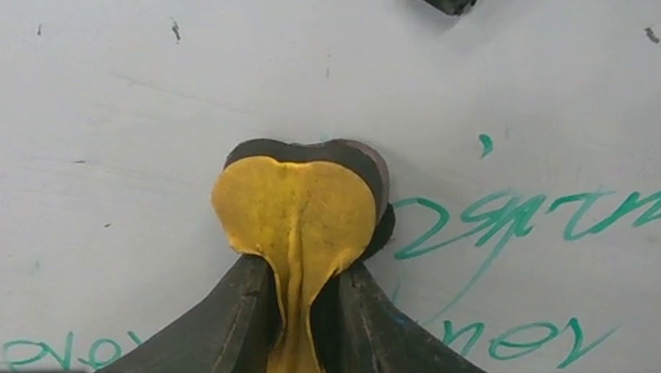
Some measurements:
Depth reading at pixel [611, 297]?

6.4 inches

How much depth separates pixel [366, 330] from pixel [335, 100]?

1.4 inches

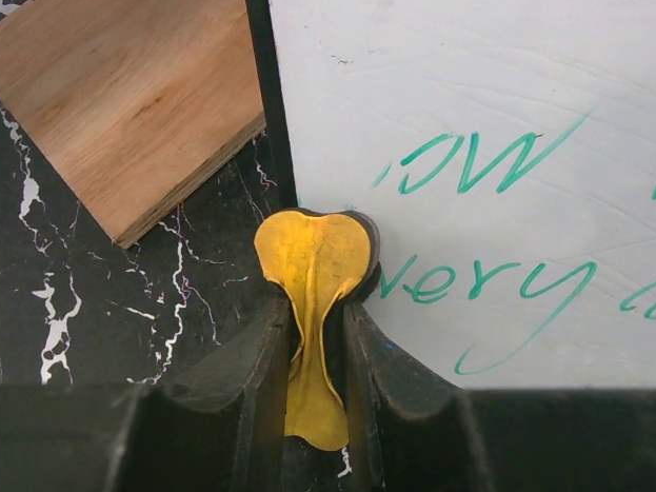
Depth reading at pixel [277, 357]?

4.0 inches

How much depth separates pixel [322, 62] from pixel [165, 99]?

6.0 inches

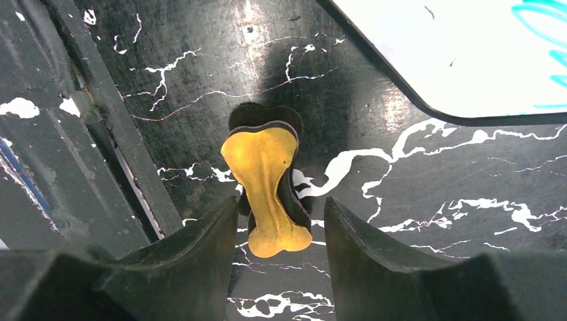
Depth reading at pixel [382, 203]?

6.5 inches

How much depth separates pixel [136, 259] from pixel [503, 126]?

2.7 inches

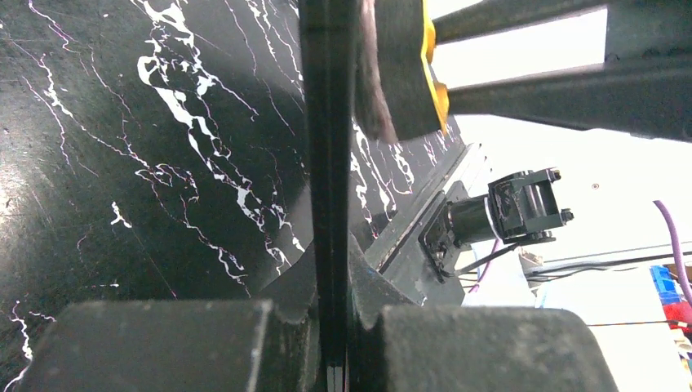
Depth reading at pixel [451, 272]?

18.0 inches

How much depth separates pixel [68, 72] from pixel [521, 267]?

21.7 inches

